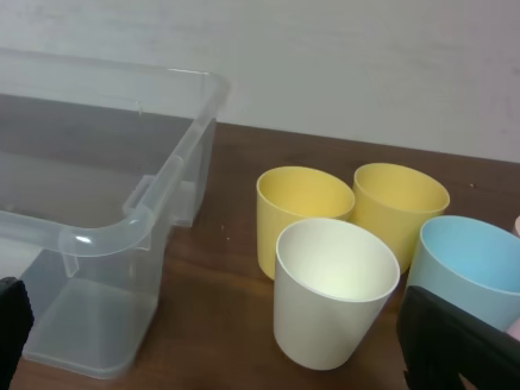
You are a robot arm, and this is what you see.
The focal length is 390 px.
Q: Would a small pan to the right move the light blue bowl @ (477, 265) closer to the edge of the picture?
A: no
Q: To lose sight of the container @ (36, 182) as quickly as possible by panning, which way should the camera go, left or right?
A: right
